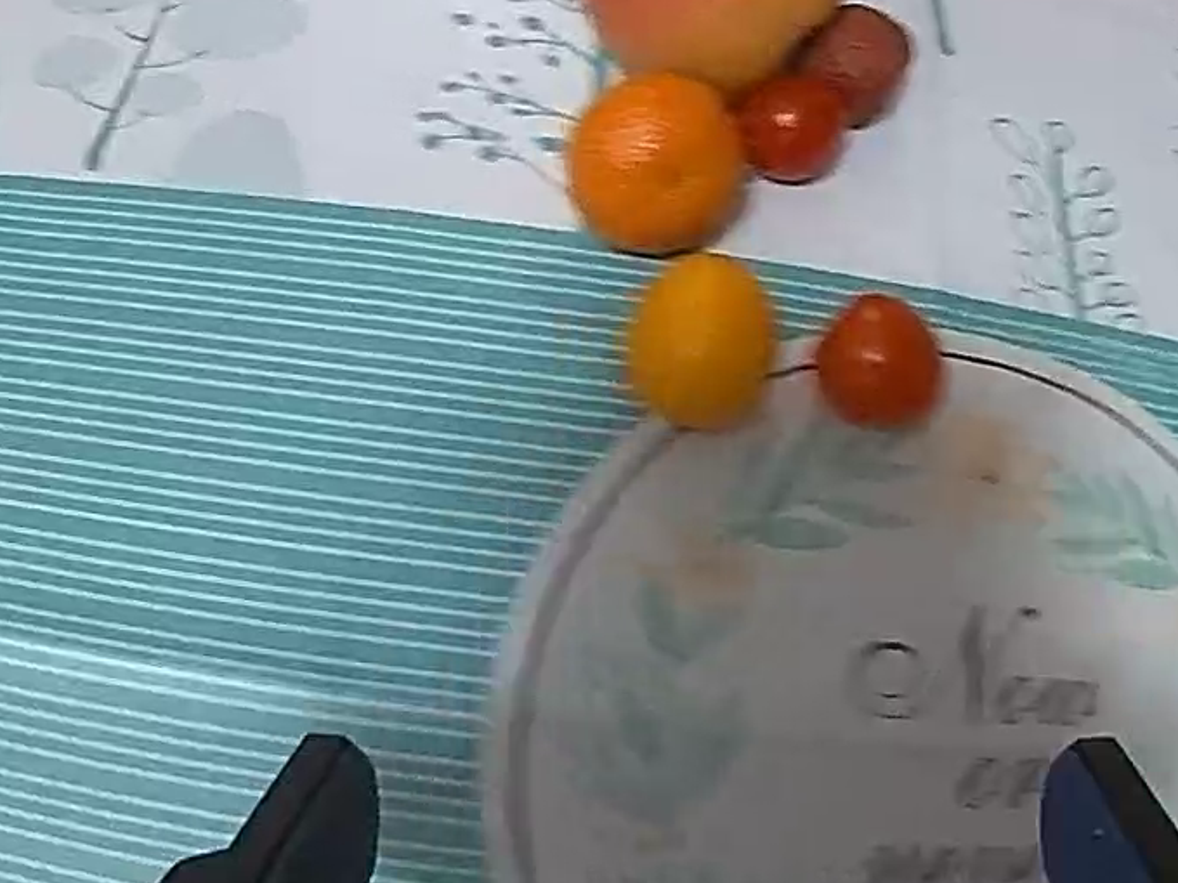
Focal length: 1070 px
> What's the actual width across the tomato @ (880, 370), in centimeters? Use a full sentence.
For the tomato @ (880, 370), the width is 2.8 cm.
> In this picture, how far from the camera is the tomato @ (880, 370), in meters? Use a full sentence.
The z-distance from the camera to the tomato @ (880, 370) is 0.222 m.
